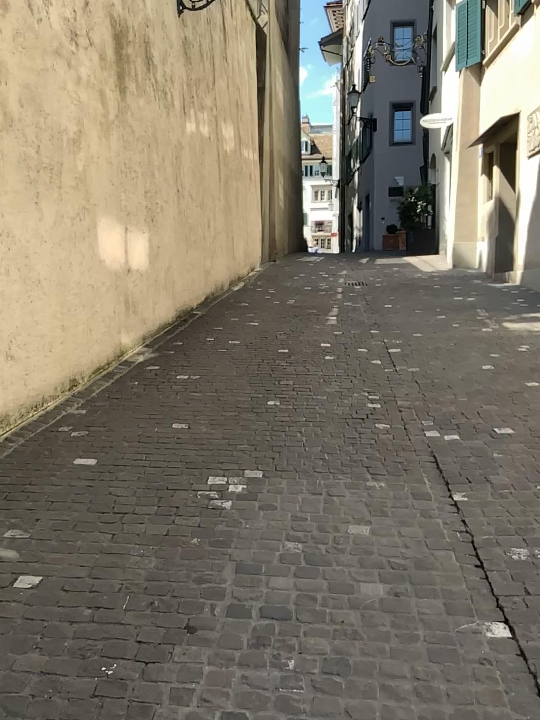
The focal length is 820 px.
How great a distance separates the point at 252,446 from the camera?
478cm

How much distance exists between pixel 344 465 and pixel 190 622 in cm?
182

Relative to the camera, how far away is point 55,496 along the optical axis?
3887 millimetres

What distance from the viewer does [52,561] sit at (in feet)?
10.5

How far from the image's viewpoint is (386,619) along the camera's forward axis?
2.87 meters

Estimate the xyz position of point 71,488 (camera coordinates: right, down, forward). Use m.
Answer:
(-0.96, 0.62, 4.00)

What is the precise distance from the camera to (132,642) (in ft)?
8.75

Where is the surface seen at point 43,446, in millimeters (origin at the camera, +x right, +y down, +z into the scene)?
(-1277, 487, 4670)

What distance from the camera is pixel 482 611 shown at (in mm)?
2941

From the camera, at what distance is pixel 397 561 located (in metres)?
3.32

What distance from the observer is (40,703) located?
2.32 metres

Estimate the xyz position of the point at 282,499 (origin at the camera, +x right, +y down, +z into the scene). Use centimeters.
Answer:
(6, 67, 396)

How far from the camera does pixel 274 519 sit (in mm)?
3721
